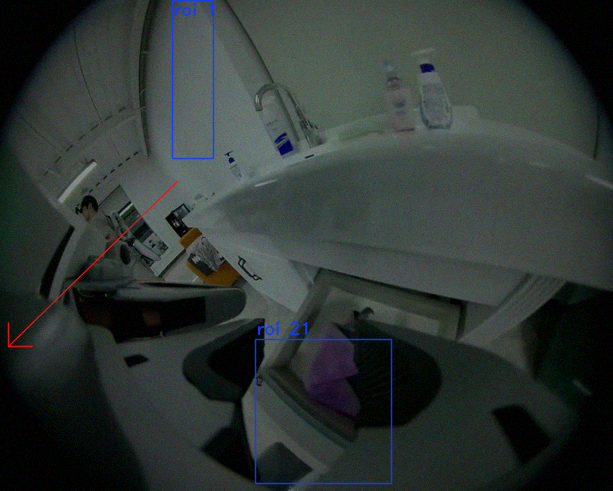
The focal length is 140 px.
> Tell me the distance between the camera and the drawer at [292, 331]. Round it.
24 centimetres
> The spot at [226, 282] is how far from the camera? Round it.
107 centimetres
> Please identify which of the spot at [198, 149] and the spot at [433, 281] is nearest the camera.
the spot at [433, 281]
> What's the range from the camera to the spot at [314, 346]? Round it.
26 centimetres
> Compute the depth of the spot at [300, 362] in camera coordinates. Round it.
25 centimetres
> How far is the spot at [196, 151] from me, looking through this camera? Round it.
98 centimetres
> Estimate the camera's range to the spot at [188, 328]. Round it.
8 centimetres
